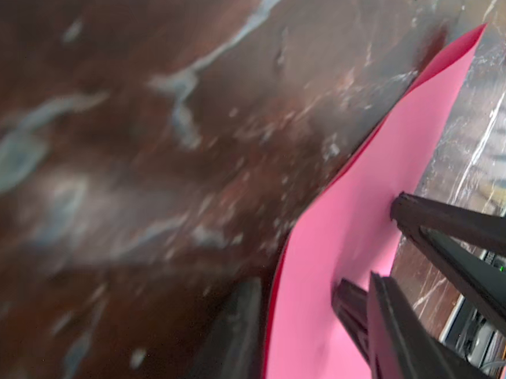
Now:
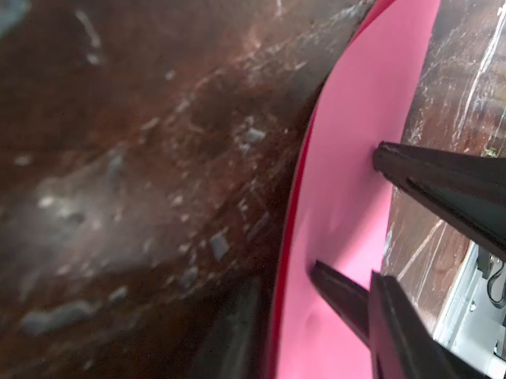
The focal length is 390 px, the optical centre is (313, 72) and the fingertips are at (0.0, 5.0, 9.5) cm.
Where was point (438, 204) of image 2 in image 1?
[442, 257]
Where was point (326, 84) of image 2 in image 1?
[378, 128]
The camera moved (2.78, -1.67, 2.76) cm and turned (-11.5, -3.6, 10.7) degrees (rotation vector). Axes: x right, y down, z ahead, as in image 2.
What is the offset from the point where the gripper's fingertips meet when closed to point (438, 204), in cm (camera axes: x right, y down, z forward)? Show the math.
Match in image 1: (442, 257)
Lens distortion: small
Without the rotation = (442, 257) rotated by (11.5, 3.6, -10.7) degrees = (484, 145)
Parallax in y = 145 - 204 = -59 px
Pixels from centre = 145 - 72 = 73 px
Depth = (focal length * move down - pixels from centre * move ahead) / parallax = (390 * (-1.67) - 73 * 2.76) / (-59) = (-651.3 - 201.48) / (-59) = -852.78 / (-59) = 14.5 cm
Right of the camera: about 4.6 cm
Down from the camera: about 4.6 cm
Offset = (right, down, depth) - fingertips = (4.6, 4.6, 14.5) - (0.0, 5.0, 9.5) = (4.6, -0.4, 5.0) cm
Between the fingers? no
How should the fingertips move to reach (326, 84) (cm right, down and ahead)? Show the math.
Match in image 1: (378, 128)
Lens distortion: small
Without the rotation = (378, 128) rotated by (11.5, 3.6, -10.7) degrees = (405, 35)
Parallax in x = 405 - 326 = 79 px
Pixels from centre = 405 - 313 = 92 px
Depth = (focal length * move right - pixels from centre * move ahead) / parallax = (390 * 2.78 - 92 * 2.76) / 79 = (1084.2 - 253.92) / 79 = 830.28 / 79 = 10.5 cm
Right of the camera = (x - centre x) * depth / focal length = (326 - 313) * 10.5 / 390 = 0.3 cm
Down from the camera = (y - centre y) * depth / focal length = (84 - 72) * 10.5 / 390 = 0.3 cm
Offset = (right, down, depth) - fingertips = (0.3, 0.3, 10.5) - (0.0, 5.0, 9.5) = (0.3, -4.7, 1.0) cm
Between the fingers? no
